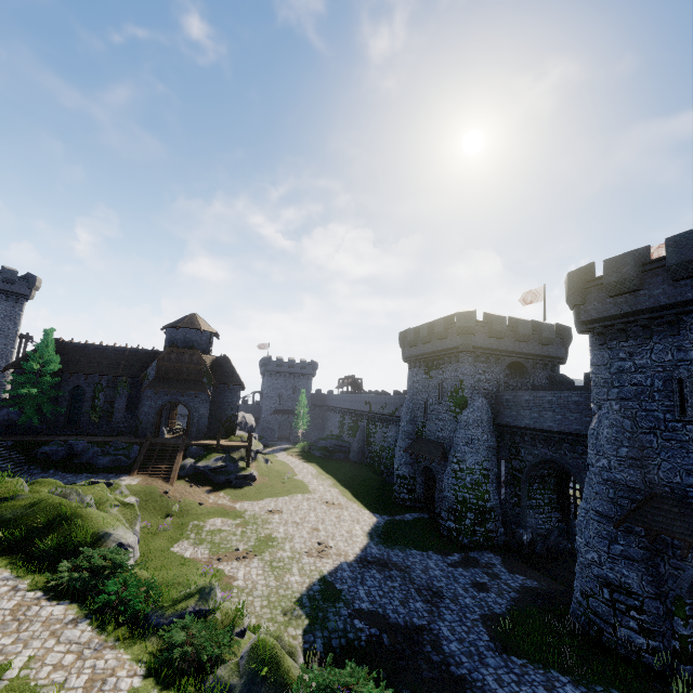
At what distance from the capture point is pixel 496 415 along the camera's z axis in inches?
1081

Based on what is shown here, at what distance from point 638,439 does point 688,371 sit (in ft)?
11.5

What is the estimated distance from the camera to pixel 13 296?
45000 millimetres

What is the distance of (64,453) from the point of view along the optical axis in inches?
1110

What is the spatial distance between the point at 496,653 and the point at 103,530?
53.7 feet

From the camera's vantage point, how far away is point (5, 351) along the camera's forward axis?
4428cm

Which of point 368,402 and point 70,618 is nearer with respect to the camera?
point 70,618

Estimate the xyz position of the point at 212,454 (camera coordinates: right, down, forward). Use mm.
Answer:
(-12350, 9950, 32000)

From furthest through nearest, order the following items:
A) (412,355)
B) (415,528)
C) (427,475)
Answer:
1. (412,355)
2. (427,475)
3. (415,528)

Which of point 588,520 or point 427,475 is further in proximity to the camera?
point 427,475

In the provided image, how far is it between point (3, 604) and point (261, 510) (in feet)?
60.4

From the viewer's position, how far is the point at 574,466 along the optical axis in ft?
70.6

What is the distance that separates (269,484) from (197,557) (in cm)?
1552

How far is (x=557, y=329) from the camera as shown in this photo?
101 ft

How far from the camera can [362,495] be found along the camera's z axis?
34.3 meters

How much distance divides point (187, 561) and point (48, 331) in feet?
91.2

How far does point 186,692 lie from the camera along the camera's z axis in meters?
8.19

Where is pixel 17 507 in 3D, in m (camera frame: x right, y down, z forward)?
(-13.66, 6.69, 14.41)

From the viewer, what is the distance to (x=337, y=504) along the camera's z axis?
99.5ft

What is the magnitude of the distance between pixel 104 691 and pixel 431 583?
50.9ft

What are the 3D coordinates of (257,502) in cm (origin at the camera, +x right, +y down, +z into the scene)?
(-750, 1313, 2908)

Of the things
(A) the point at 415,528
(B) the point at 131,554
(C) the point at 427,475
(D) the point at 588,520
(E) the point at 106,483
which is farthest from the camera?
(C) the point at 427,475

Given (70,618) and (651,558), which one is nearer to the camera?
(70,618)
